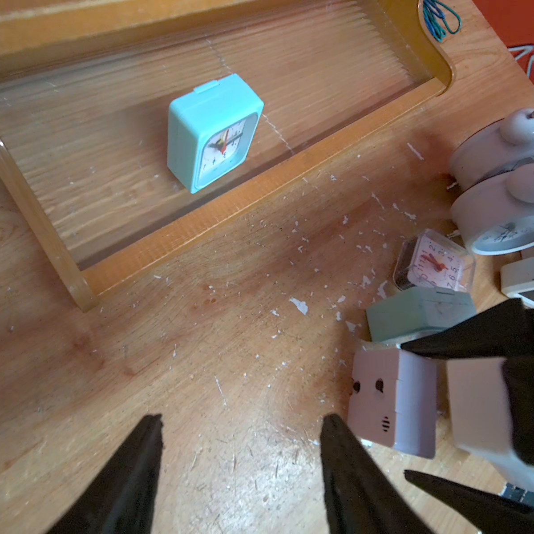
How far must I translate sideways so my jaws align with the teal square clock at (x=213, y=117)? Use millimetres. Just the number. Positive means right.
-15
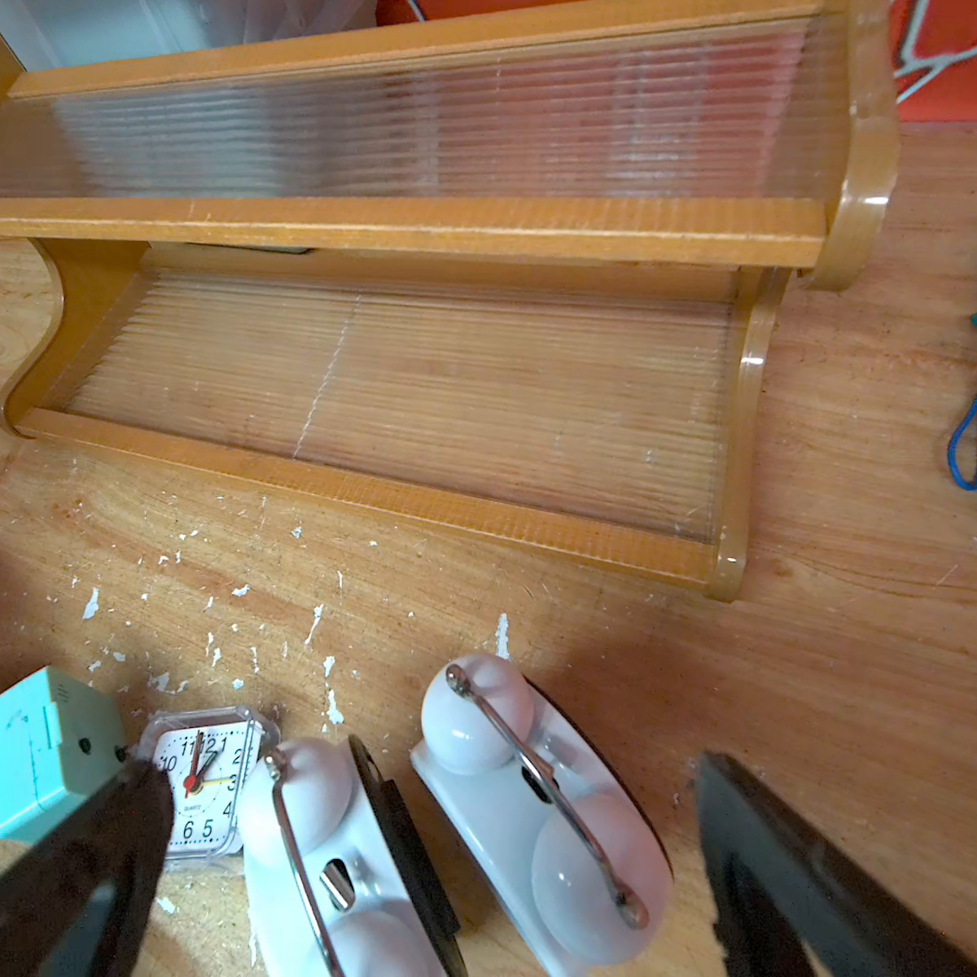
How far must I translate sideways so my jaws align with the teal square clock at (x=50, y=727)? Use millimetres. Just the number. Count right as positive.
-167
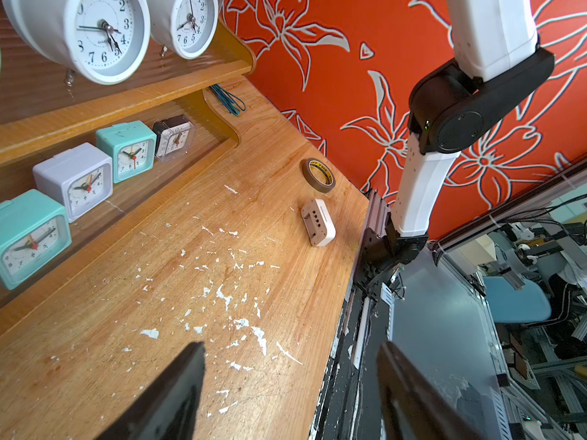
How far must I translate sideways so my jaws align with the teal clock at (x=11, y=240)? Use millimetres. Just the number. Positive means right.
-216
